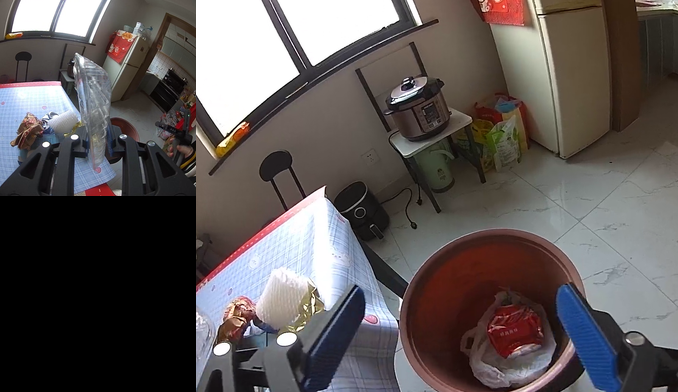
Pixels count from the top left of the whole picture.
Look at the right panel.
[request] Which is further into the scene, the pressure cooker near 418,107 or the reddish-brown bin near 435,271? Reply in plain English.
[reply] the pressure cooker
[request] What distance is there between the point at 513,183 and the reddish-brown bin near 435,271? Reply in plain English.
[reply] roughly 115.5 centimeters
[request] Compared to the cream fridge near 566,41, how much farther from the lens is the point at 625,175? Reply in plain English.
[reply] Something like 20.8 centimeters.
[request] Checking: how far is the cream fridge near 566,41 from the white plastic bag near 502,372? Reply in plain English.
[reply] Close to 130.8 centimeters.
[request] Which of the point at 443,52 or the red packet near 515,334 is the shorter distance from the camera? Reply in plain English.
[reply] the red packet near 515,334
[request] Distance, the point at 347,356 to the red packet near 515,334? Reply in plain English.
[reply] ~27.7 centimeters
